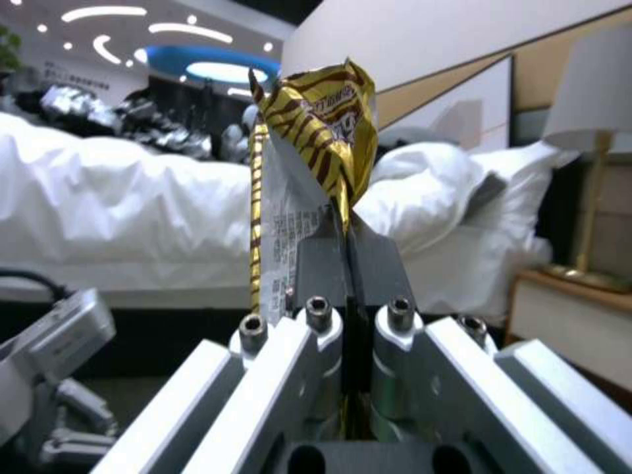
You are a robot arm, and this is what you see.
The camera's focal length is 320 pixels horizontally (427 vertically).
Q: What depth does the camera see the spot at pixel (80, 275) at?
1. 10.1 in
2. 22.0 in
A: 2
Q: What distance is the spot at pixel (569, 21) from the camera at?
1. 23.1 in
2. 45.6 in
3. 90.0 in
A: 2
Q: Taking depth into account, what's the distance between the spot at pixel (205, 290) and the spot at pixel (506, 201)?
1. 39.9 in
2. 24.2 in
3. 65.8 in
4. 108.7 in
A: 1
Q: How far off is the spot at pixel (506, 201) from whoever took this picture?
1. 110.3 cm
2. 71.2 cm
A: 1
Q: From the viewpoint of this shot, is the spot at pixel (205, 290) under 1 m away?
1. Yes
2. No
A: 1
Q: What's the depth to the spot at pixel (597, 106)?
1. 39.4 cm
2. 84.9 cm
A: 2
